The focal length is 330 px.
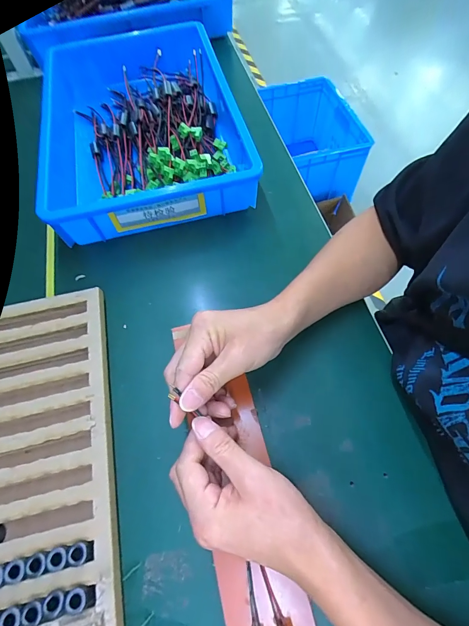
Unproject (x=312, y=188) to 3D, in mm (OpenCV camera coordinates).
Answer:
(256, -409, 1075)

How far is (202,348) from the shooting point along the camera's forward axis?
29.2 centimetres

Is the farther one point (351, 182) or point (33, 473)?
point (351, 182)

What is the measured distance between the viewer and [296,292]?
34.1cm

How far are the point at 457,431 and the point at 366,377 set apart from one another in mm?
129

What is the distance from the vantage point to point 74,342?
1.249 feet

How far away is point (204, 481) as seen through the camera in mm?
256

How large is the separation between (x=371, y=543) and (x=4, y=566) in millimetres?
321

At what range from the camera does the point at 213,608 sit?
0.940 ft

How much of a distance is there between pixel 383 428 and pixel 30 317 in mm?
431

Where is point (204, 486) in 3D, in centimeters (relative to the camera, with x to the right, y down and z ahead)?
(-2.3, 13.5, 25.2)

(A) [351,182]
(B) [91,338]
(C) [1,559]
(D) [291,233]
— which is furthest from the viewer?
(A) [351,182]

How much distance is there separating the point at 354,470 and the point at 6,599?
0.325 meters

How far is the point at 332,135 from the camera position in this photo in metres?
1.138

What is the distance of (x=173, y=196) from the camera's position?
423mm

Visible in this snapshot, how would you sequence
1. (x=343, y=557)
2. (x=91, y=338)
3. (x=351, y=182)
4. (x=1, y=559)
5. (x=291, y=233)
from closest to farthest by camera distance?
1. (x=343, y=557)
2. (x=1, y=559)
3. (x=91, y=338)
4. (x=291, y=233)
5. (x=351, y=182)

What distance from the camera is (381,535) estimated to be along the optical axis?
0.300m

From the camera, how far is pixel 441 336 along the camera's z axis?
307 mm

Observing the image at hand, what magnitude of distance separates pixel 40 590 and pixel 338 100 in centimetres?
133.5

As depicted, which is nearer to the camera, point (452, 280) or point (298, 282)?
point (452, 280)

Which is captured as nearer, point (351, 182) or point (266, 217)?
point (266, 217)

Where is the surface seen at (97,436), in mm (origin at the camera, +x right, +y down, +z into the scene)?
(-138, 125, 330)

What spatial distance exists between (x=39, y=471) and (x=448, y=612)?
0.387m
